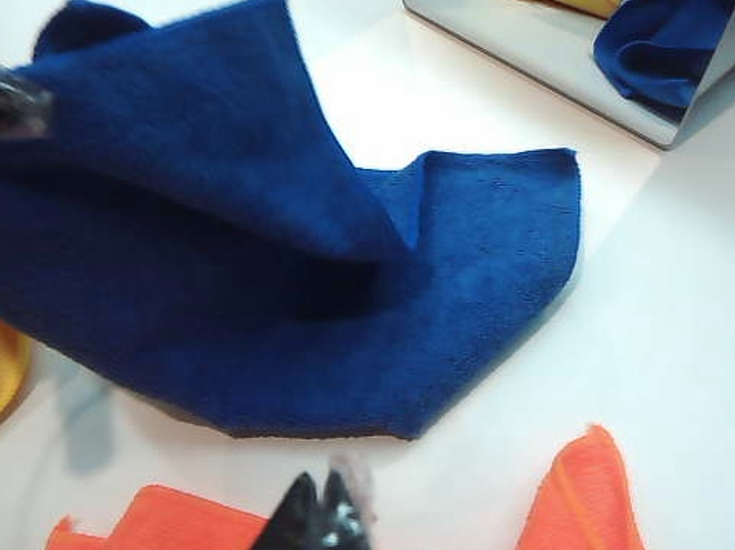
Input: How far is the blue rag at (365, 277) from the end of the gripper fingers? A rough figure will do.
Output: 22 centimetres.
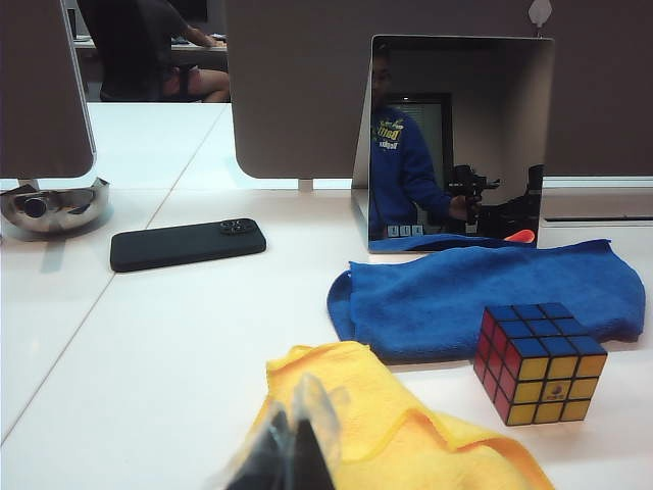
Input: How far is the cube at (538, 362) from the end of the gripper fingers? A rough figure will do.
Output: 24 centimetres.
